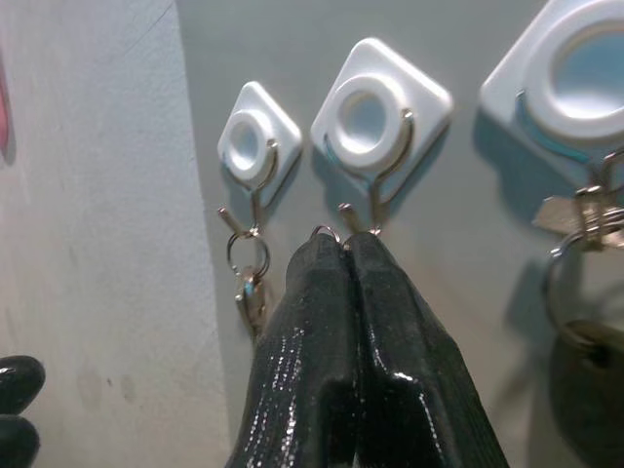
measured depth of the spot at (260, 88):
16 cm
the spot at (260, 88) / the spot at (457, 221) distance:
10 cm
the spot at (457, 221) distance to camera:
12 cm
estimated depth of the spot at (378, 231):
13 cm
closer one (the spot at (19, 214), the spot at (178, 51)):
the spot at (178, 51)
farther from lens, the spot at (397, 48) or the spot at (100, 407):
the spot at (100, 407)
distance between the spot at (378, 231) and the spot at (178, 51):
16 cm
